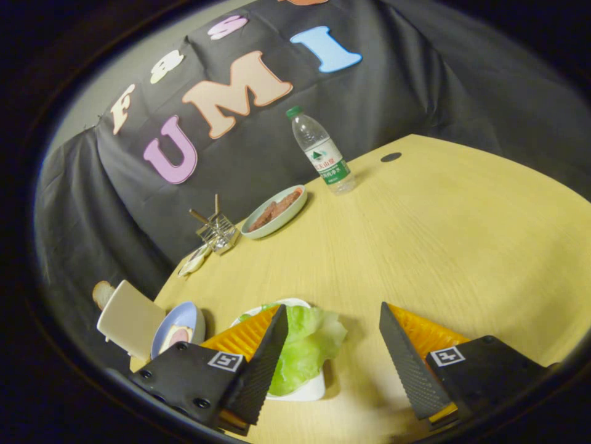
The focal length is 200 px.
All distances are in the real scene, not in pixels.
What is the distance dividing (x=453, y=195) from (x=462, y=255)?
0.403 feet

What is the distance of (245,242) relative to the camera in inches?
21.32

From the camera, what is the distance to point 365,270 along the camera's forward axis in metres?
0.211

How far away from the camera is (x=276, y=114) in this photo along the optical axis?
0.645 meters

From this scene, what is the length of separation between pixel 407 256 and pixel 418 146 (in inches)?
17.00

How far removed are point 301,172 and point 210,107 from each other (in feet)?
1.666

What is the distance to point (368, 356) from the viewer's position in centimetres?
12.2

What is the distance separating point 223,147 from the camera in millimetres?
728

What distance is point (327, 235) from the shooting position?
324 mm

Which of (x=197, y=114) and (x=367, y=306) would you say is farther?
(x=197, y=114)

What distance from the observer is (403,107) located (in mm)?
514

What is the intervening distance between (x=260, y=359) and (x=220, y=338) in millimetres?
32

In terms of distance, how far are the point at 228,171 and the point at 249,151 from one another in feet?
0.415

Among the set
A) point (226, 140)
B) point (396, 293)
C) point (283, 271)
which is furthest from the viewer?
point (226, 140)

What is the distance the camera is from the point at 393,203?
0.948 ft

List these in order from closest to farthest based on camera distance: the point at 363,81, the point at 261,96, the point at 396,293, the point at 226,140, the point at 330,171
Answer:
the point at 396,293 → the point at 330,171 → the point at 363,81 → the point at 261,96 → the point at 226,140

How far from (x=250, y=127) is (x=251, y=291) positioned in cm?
65.9

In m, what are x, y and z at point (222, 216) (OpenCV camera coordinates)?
(-0.241, -0.021, 0.635)

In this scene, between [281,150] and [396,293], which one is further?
[281,150]

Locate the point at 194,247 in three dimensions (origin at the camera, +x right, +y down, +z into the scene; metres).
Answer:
(-0.542, 0.145, 0.974)

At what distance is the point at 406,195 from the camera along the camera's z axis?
286 mm

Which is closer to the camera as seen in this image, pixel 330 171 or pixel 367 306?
pixel 367 306

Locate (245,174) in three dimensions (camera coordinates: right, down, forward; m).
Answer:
(-0.208, -0.216, 0.782)
